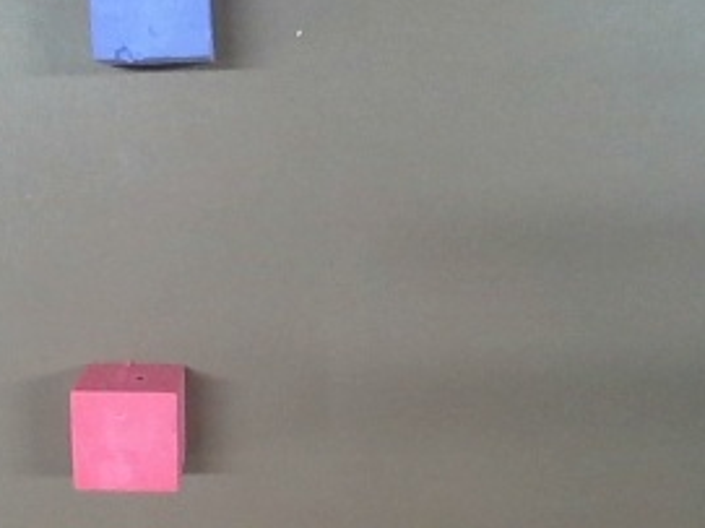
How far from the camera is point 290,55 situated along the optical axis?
0.587m

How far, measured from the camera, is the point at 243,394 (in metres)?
0.612

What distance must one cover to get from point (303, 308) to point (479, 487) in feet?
0.524

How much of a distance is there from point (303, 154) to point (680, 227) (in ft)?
0.749

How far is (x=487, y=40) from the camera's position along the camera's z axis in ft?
1.959

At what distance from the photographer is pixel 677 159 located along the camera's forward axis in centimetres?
61.9

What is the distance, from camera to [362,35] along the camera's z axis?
1.935 ft

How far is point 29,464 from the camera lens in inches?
23.81

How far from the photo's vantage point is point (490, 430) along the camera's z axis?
631 mm

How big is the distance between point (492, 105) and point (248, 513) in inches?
11.34

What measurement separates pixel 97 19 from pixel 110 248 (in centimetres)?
13.9

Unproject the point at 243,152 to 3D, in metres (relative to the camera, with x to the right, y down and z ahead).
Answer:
(-0.065, -0.065, 0.592)

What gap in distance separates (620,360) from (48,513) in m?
0.367

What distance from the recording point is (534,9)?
0.598 meters

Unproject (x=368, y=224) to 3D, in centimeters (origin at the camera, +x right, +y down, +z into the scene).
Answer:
(0.8, -2.2, 60.6)

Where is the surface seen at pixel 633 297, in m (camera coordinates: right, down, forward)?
(0.167, 0.021, 0.628)

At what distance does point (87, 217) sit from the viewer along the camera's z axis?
0.588 meters

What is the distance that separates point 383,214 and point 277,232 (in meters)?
0.064
